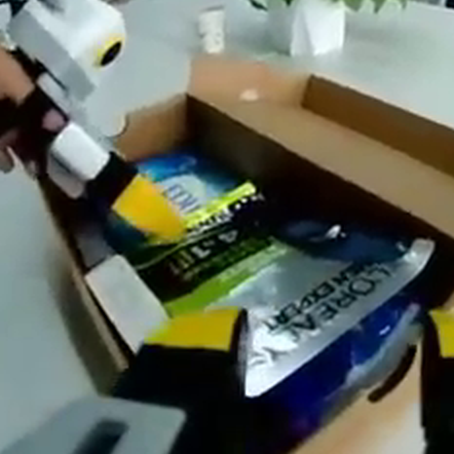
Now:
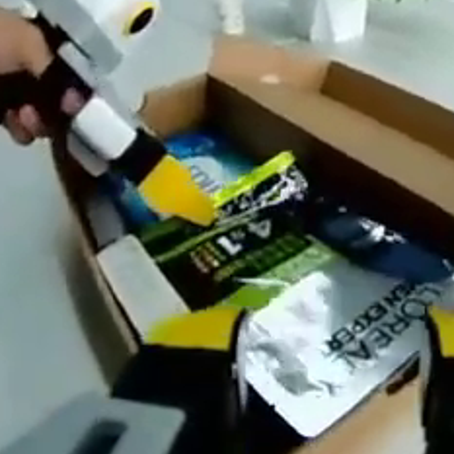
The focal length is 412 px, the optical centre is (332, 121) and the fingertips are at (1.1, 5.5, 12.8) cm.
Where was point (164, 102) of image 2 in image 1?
[145, 123]
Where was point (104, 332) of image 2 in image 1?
[94, 350]
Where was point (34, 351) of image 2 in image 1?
[27, 370]
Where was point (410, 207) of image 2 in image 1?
[386, 217]
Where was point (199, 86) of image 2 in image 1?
[179, 106]
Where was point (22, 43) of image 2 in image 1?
[3, 73]
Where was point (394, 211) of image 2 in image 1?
[370, 221]
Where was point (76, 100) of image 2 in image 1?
[59, 119]
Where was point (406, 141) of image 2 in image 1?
[384, 150]
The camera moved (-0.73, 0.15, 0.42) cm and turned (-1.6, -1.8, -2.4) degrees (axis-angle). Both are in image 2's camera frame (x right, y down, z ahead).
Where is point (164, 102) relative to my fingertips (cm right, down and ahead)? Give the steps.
In image 1: (145, 123)
Lens distortion: too large to triangulate
Depth by eye: about 32.9 cm
Right of the camera: about -14.3 cm
Down from the camera: about -1.7 cm
From the fingertips = (right, down, depth) - fingertips = (-14.3, -1.7, 32.9) - (1.1, 5.5, 12.8) = (-15.4, -7.2, 20.1) cm
Would closing now pinch that exact spot? no
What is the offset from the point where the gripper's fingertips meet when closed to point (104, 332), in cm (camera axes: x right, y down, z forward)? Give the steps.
In image 1: (94, 350)
Lens distortion: too large to triangulate
Depth by eye: about 21.2 cm
Right of the camera: about -14.9 cm
Down from the camera: about 13.7 cm
From the fingertips = (right, down, depth) - fingertips = (-14.9, 13.7, 21.2) - (1.1, 5.5, 12.8) = (-16.0, 8.2, 8.4) cm
Would closing now pinch that exact spot? no
